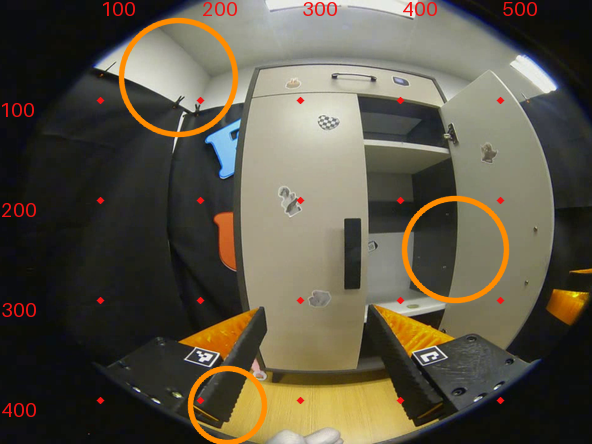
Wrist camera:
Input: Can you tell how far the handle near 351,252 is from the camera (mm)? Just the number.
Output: 326
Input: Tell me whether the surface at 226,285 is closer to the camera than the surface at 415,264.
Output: no
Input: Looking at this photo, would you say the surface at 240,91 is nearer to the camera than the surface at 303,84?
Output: no
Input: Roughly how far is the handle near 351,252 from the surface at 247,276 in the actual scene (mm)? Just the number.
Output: 215
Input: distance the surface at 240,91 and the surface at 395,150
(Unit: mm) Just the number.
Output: 1249
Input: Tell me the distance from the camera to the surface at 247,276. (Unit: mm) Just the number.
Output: 384
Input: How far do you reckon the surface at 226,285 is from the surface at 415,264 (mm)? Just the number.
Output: 810
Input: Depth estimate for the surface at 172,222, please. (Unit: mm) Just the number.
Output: 827
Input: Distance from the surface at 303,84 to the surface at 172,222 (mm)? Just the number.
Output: 852
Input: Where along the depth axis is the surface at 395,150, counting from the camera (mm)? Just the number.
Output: 368
